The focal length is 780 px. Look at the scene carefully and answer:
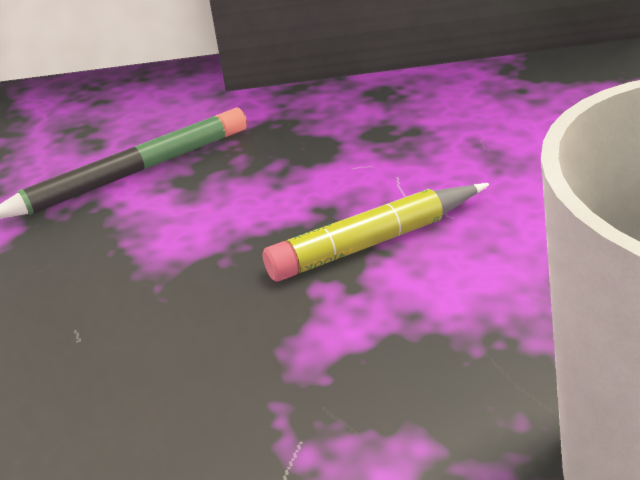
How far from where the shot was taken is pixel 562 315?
0.148 metres

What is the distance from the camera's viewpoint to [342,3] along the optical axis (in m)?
0.371

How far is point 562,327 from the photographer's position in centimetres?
15.0

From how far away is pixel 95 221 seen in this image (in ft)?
0.997

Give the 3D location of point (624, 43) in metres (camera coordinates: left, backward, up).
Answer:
(-0.154, -0.393, 0.099)

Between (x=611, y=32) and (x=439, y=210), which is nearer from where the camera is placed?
(x=439, y=210)

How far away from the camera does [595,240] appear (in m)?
0.124

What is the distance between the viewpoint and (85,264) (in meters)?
0.281

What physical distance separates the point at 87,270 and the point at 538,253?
0.517ft

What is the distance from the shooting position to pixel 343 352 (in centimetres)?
23.2

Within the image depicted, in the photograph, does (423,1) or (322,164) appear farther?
(423,1)

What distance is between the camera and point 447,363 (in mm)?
224

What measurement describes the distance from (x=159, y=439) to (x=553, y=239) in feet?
0.405

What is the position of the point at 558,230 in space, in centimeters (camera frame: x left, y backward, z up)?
(-4.2, -13.6, 0.2)

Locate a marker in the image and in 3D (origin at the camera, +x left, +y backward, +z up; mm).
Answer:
(363, 230), at (-15, -265, 3)

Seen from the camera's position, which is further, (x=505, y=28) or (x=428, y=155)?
(x=505, y=28)

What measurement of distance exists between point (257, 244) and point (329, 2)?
14.8cm

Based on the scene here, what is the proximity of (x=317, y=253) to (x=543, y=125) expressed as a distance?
132mm
